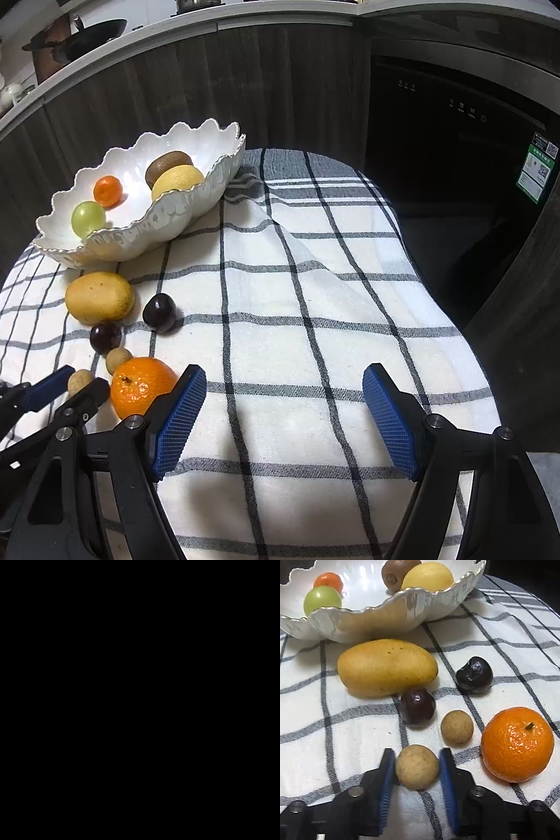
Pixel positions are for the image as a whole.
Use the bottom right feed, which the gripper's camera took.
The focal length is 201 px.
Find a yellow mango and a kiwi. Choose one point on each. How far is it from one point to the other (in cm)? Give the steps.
Yellow mango: pixel (387, 668), depth ≈ 13.7 cm
Kiwi: pixel (400, 570), depth ≈ 21.4 cm
Offset in the image plane ≈ 14.4 cm
Depth offset = 21.4 - 13.7 = 7.7 cm
Distance = sqrt(offset in the image plane^2 + depth offset^2) = sqrt(14.4^2 + 7.7^2) = 16.3 cm
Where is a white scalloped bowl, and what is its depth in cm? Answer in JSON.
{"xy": [360, 622], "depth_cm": 14.2}
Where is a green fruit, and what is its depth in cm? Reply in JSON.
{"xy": [321, 600], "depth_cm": 18.5}
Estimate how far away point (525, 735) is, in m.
0.10
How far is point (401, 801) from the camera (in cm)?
11.0
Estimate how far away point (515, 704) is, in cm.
15.1
